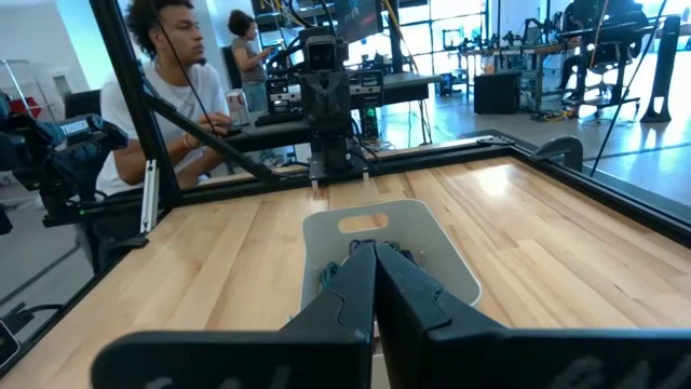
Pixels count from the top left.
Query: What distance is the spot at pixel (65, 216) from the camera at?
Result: ~0.74 m.
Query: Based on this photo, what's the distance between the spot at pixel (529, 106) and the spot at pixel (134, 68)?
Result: ~5.13 m.
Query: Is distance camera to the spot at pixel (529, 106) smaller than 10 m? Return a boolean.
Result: True
